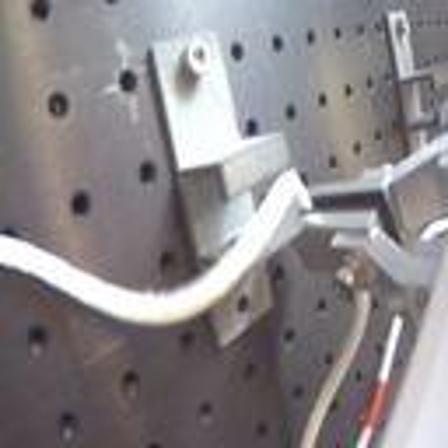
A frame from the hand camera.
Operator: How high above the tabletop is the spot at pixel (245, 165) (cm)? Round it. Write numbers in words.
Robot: Three centimetres
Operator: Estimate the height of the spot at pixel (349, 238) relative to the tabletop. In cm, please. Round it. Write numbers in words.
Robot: Five centimetres
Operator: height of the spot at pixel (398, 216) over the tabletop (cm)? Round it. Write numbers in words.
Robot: Six centimetres
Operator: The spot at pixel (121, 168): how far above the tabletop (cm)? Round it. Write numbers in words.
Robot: Zero centimetres
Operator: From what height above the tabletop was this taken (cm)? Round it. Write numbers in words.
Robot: Twelve centimetres
